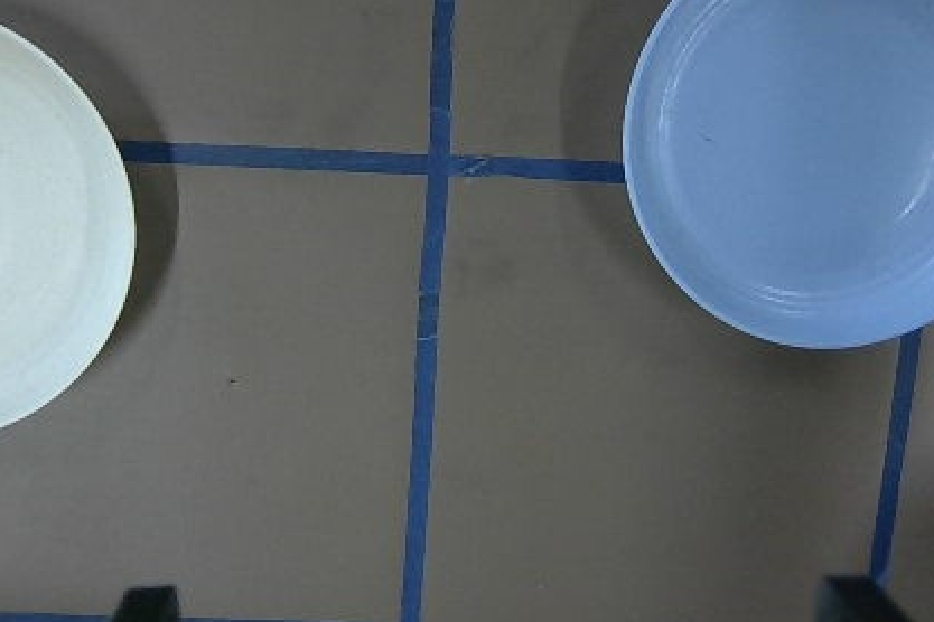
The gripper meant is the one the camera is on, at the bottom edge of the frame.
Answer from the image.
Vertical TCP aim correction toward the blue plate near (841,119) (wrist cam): up
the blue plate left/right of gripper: right
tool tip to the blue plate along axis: 34 centimeters
